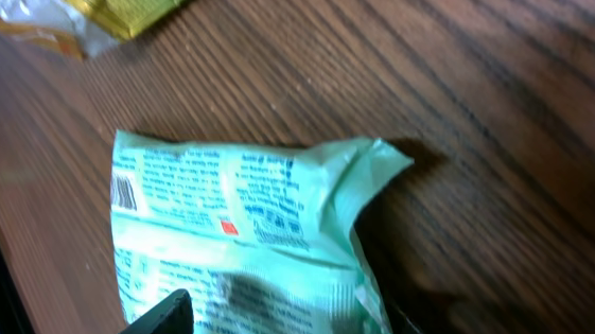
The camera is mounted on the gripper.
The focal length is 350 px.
Question: Depth of the packet at (x=234, y=214) from the viewer?
Answer: approx. 9.8 centimetres

Question: left or right of the jaws: the packet at (x=234, y=214)
Answer: left

